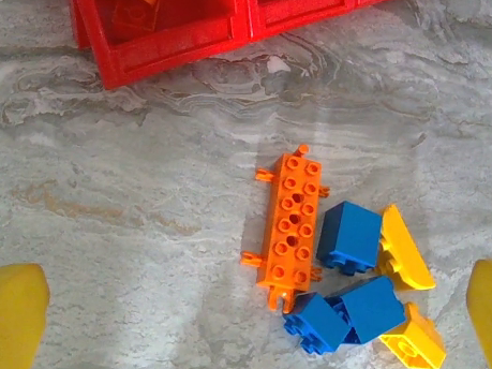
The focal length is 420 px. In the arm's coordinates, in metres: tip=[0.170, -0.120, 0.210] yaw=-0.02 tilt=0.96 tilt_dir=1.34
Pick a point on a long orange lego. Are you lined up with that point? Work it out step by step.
Long orange lego: at (283, 262)
Where the gripper would land if it went straight down: (162, 325)
Gap right in the picture ≈ 0.075 m
Gap up in the picture ≈ 0.040 m
Picture right, in the arm's axes = (cos(yaw), sin(yaw)) = (cos(-0.02), sin(-0.02)) = (1.000, -0.020)
Picture up, in the arm's axes = (-sin(yaw), cos(yaw)) = (0.020, 1.000)
Move = gap right * picture right + gap up * picture up = 0.075 * (1.000, -0.020) + 0.040 * (0.020, 1.000) = (0.076, 0.038) m
Goal = tip + move = (0.170, -0.120) + (0.076, 0.038) = (0.246, -0.082) m
Distance to move = sqrt(0.076^2 + 0.038^2) = 0.085 m
Lined up (within 0.02 m)? 0.085 >= 0.02, so no
